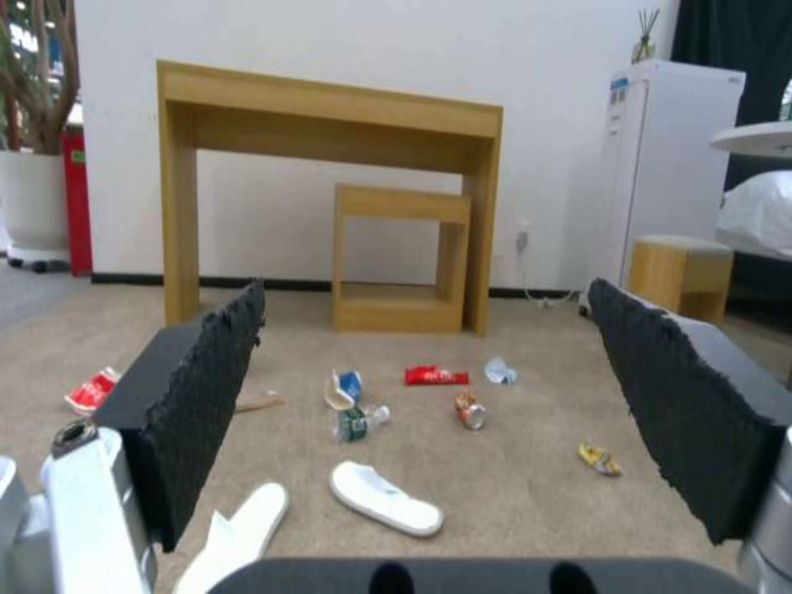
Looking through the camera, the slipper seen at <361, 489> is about 86 cm away.
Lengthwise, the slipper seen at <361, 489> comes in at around 25 cm.
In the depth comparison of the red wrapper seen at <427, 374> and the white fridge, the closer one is the red wrapper.
